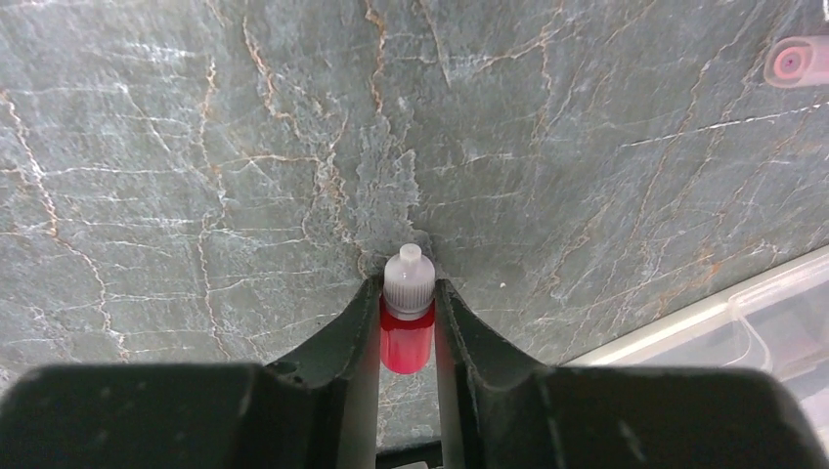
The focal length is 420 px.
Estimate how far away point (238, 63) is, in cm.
9.0
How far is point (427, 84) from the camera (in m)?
0.102
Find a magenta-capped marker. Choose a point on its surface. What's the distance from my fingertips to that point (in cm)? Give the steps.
Where the fingertips would meet: at (407, 283), depth ≈ 15.0 cm
Magenta-capped marker: at (796, 68), depth ≈ 11.1 cm
Forward = object depth − fingertip depth = 11.1 − 15.0 = -3.9 cm
Right of the fingertips ≈ 10.3 cm
Down from the fingertips ≈ -6.1 cm
Distance = √(forward² + right² + down²) = √((-3.9)² + 10.3² + (-6.1)²) = 12.6 cm
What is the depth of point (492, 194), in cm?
13.3
